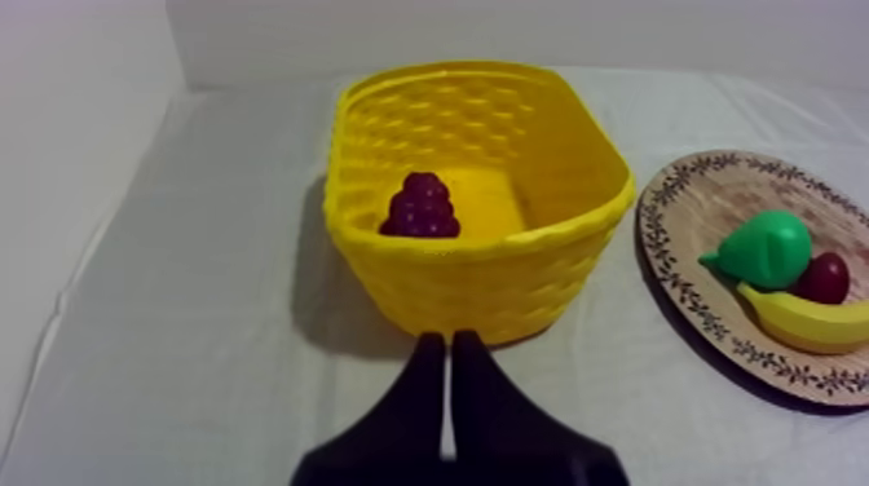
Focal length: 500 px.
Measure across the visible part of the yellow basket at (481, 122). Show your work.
Physical span ~ 17.6 cm
Edges: (328, 182), (620, 218)
Span in pixels = sqrt((620 - 328)**2 + (218 - 182)**2) = 294 px
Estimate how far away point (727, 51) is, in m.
0.642
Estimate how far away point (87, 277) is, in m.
0.402
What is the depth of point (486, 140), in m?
0.468
